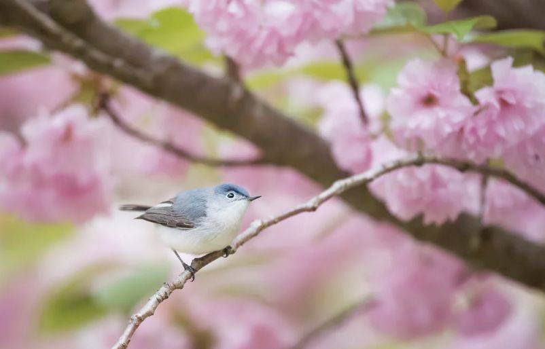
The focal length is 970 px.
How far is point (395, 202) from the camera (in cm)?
67.3
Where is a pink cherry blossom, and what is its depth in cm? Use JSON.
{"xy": [427, 192], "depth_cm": 66.8}
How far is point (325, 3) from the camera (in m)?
0.64
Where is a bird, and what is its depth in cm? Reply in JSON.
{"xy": [198, 219], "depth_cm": 60.0}
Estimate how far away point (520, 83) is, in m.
0.61
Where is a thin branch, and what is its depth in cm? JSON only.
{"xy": [166, 143], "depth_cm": 84.9}
